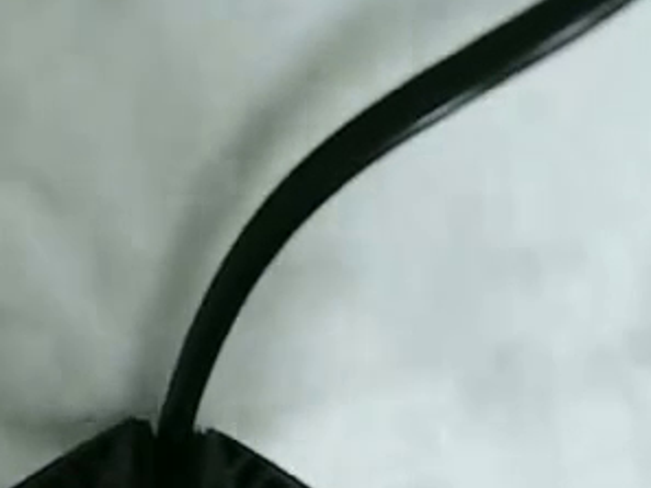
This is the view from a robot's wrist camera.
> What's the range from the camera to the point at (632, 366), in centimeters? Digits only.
12
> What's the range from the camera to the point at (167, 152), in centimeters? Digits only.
11
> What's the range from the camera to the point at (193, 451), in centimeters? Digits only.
12
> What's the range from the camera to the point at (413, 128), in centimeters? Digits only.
11
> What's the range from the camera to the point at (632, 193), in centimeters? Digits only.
12
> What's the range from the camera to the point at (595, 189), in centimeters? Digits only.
12
